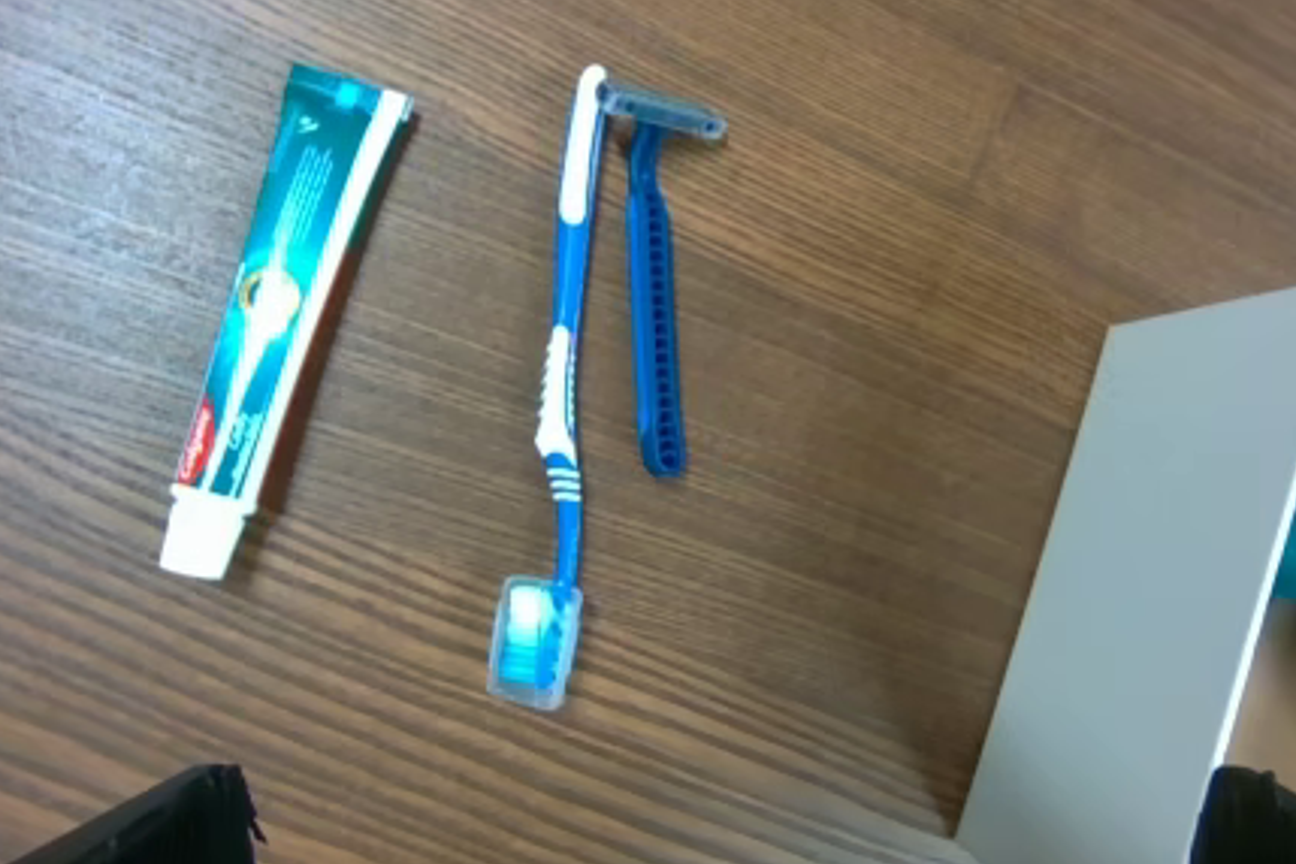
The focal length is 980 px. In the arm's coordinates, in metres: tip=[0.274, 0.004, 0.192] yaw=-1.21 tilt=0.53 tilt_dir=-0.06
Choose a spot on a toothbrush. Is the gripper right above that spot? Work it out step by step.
Toothbrush: at (536, 626)
Going straight down, the gripper lands at: (566, 595)
Error right in the picture: about -0.009 m
Error up in the picture: about -0.009 m
Picture right, in the arm's axes = (cos(yaw), sin(yaw)) = (cos(-1.21), sin(-1.21)) = (0.353, -0.936)
Picture up, in the arm's axes = (-sin(yaw), cos(yaw)) = (0.936, 0.353)
Move = error right * picture right + error up * picture up = -0.009 * (0.353, -0.936) + (-0.009) * (0.936, 0.353) = (-0.012, 0.005) m
Goal = tip + move = (0.274, 0.004) + (-0.012, 0.005) = (0.262, 0.009) m
Length of the move = sqrt((-0.012)^2 + 0.005^2) = 0.013 m
Lined up (within 0.02 m)? 0.013 < 0.02, so yes
